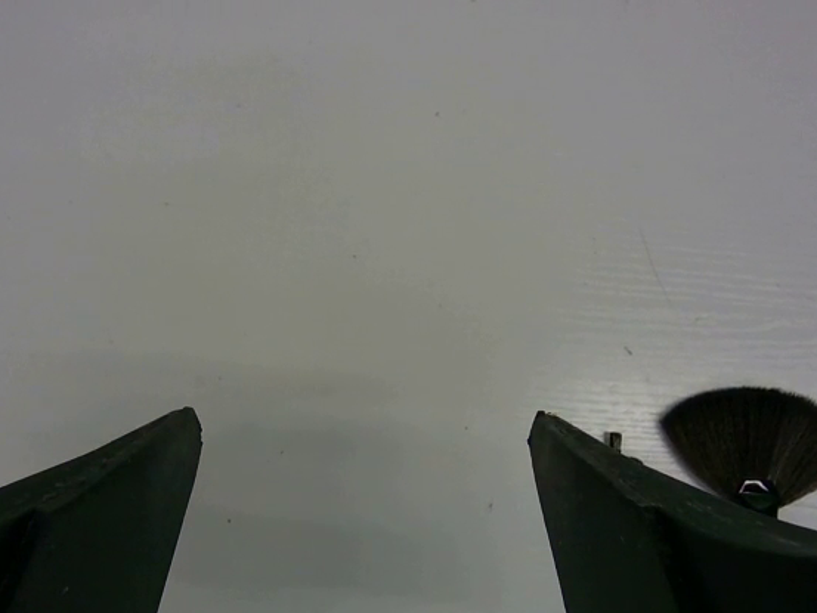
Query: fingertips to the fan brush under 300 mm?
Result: Yes
